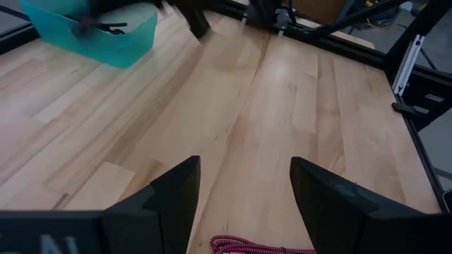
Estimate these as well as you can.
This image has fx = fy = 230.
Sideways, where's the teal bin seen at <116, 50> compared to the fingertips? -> left 0.193 m
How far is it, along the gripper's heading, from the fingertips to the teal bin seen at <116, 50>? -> 0.297 m
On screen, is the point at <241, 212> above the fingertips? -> no
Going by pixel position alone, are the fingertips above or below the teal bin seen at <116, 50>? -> below
